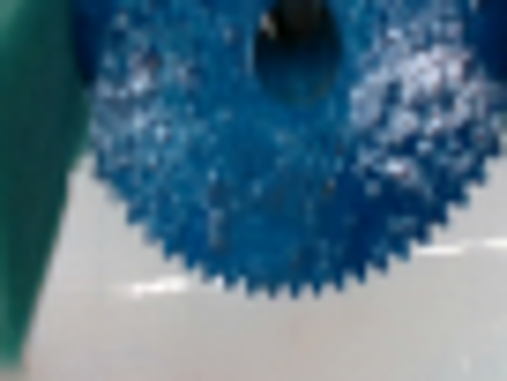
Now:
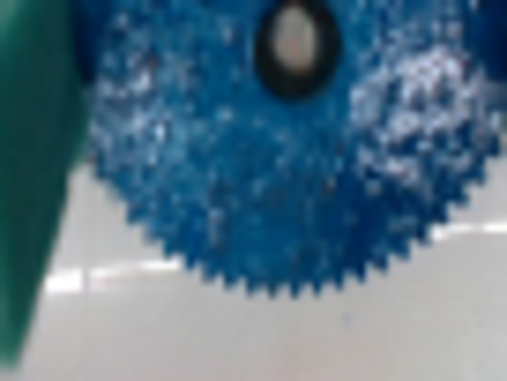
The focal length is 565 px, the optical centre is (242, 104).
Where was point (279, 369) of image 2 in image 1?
[328, 378]
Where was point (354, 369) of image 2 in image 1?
[400, 375]
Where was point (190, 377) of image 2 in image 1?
out of view
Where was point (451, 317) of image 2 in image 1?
[493, 321]
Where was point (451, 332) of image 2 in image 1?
[493, 335]
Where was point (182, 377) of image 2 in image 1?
out of view
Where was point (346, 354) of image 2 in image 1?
[394, 361]
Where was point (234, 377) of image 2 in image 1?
out of view
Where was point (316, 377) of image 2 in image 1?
out of view
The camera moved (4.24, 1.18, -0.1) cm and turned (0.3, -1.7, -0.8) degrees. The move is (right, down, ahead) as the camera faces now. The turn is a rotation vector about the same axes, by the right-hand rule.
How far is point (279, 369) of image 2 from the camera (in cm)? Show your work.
Match in image 1: (328, 378)
Lens distortion: too large to triangulate
Depth by eye ≈ 36.4 cm
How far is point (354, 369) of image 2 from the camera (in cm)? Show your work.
Match in image 1: (400, 375)
Lens distortion: too large to triangulate
Depth by eye ≈ 36.3 cm
